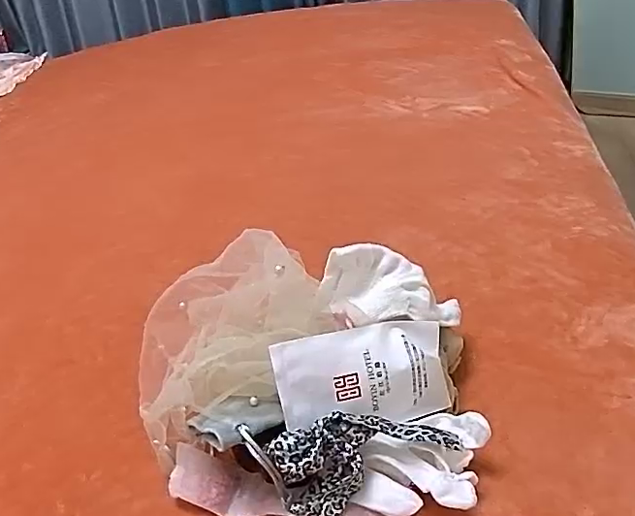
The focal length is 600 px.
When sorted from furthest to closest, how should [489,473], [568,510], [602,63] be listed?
[602,63] → [489,473] → [568,510]

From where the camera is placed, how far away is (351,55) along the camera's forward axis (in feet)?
3.703

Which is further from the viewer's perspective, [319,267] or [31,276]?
[31,276]

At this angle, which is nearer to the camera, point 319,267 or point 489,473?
point 489,473

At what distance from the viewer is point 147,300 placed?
582 millimetres

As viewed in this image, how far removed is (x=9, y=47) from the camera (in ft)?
7.304

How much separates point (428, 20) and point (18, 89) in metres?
1.145

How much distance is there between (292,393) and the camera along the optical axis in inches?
13.75

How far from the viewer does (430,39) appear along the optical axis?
117.3 centimetres

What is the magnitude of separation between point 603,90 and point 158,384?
2102mm

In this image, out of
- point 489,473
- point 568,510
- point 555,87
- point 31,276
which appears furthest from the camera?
point 555,87

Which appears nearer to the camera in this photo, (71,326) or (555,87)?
(71,326)

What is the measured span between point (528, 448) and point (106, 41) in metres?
2.298

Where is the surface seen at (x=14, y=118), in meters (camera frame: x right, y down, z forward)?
(-0.735, -0.364, 1.296)

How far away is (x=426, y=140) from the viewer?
0.770m

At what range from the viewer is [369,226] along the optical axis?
2.031ft

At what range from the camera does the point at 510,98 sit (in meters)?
0.862

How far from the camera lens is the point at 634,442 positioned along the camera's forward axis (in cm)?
35.4

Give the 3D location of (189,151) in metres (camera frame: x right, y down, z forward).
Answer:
(-0.190, -0.161, 0.866)

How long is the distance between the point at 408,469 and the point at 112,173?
692mm

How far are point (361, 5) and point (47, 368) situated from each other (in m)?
1.313

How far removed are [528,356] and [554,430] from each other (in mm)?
74

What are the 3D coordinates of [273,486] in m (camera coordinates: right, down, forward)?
(-0.030, 0.144, 0.362)
